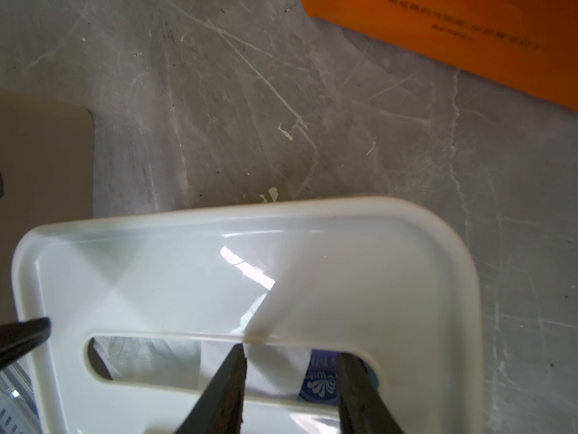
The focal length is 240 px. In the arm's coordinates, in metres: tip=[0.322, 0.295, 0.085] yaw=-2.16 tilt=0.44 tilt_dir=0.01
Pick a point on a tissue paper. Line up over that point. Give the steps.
Tissue paper: pixel (273, 370)
Going straight down, the gripper lands at: (291, 346)
Error right in the image: about -0.009 m
Error up in the image: about -0.014 m
Image right, in the arm's axes = (cos(yaw), sin(yaw)) = (cos(-2.16), sin(-2.16)) = (-0.556, -0.831)
Image up, in the arm's axes = (-sin(yaw), cos(yaw)) = (0.831, -0.556)
Move = error right * image right + error up * image up = -0.009 * (-0.556, -0.831) + (-0.014) * (0.831, -0.556) = (-0.007, 0.015) m
Target = tip + move = (0.322, 0.295) + (-0.007, 0.015) = (0.315, 0.310) m
Distance to move = sqrt((-0.007)^2 + 0.015^2) = 0.017 m
Lined up already (within 0.02 m)? 0.017 < 0.02, so yes
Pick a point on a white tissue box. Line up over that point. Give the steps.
White tissue box: pixel (194, 271)
Going straight down, the gripper lands at: (291, 346)
Error right in the image: about -0.042 m
Error up in the image: about 0.027 m
Image right, in the arm's axes = (cos(yaw), sin(yaw)) = (cos(-2.16), sin(-2.16)) = (-0.556, -0.831)
Image up, in the arm's axes = (-sin(yaw), cos(yaw)) = (0.831, -0.556)
Move = error right * image right + error up * image up = -0.042 * (-0.556, -0.831) + 0.027 * (0.831, -0.556) = (0.046, 0.020) m
Target = tip + move = (0.322, 0.295) + (0.046, 0.020) = (0.368, 0.315) m
Distance to move = sqrt(0.046^2 + 0.020^2) = 0.050 m
Lined up already (within 0.02 m)? 0.050 >= 0.02, so no
